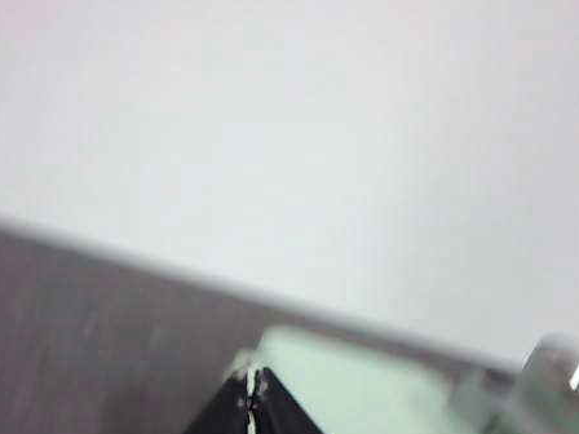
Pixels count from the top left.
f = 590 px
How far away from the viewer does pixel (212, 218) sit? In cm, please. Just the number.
73.9
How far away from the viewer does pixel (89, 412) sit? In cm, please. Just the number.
40.9
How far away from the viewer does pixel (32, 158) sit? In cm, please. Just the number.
66.9
